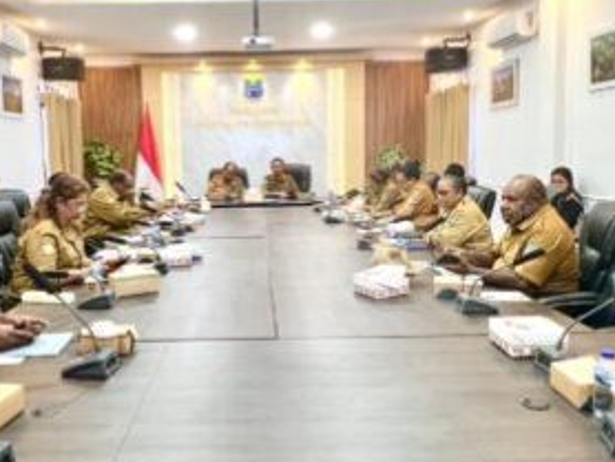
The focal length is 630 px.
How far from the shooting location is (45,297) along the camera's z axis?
2.48m

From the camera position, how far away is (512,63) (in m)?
7.38

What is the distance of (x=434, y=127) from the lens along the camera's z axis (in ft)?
32.8

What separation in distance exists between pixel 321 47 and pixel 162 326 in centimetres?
807

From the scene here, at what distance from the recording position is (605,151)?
5.68 m

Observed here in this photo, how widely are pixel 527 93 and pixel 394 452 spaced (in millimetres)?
6453

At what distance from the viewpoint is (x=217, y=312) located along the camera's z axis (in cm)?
246

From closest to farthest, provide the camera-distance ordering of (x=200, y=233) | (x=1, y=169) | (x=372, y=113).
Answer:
(x=200, y=233)
(x=1, y=169)
(x=372, y=113)

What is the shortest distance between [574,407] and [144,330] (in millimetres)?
1372

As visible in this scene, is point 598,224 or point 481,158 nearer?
point 598,224

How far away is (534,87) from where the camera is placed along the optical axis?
686 cm

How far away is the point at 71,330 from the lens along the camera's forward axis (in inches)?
83.7

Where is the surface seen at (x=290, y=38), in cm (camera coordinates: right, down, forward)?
(-27, -269, 872)

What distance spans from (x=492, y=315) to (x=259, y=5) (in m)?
5.32

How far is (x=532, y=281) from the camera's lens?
3145 mm

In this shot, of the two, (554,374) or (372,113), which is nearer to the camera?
(554,374)

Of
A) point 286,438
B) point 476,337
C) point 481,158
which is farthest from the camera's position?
point 481,158

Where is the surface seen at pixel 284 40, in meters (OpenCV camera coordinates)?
(-0.36, -2.71, 8.86)

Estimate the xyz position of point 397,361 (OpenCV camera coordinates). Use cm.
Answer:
(25, 38, 187)

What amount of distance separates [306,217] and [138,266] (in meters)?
3.08

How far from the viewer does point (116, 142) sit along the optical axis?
33.5 feet

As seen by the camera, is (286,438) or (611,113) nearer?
(286,438)

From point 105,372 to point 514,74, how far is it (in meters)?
6.72
